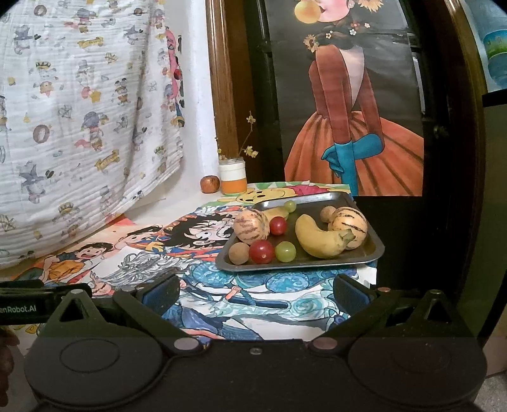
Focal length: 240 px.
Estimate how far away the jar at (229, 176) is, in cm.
74.9
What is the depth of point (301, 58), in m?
0.795
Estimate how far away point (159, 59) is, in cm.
54.0
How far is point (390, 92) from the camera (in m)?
0.726
